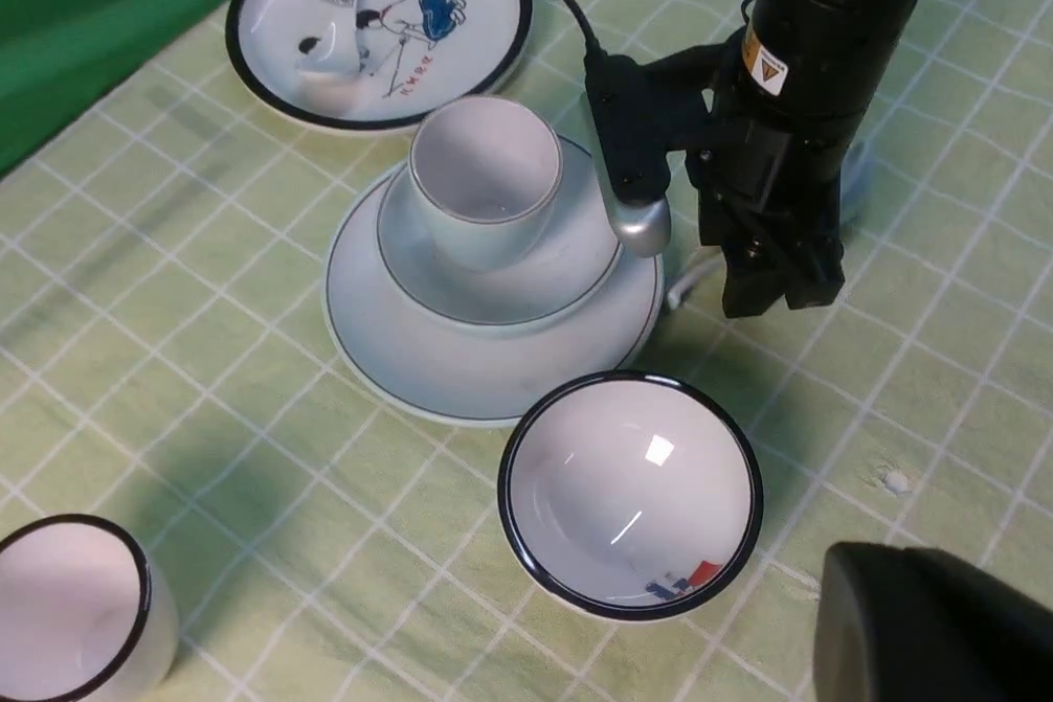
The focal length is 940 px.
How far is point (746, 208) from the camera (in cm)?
41.3
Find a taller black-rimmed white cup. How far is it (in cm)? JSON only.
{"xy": [63, 627], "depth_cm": 39.1}
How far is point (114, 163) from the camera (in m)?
0.56
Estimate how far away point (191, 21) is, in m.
0.61
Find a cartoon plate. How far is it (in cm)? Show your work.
Position in the image: (440, 30)
Opposite edges: (228, 53), (519, 53)
Span in pixels = 519 - 228 = 291 px
Actual span ~ 17.5 cm
Depth = focal length * actual span / span in pixels = 940 * 17.5 / 291 = 56.5 cm
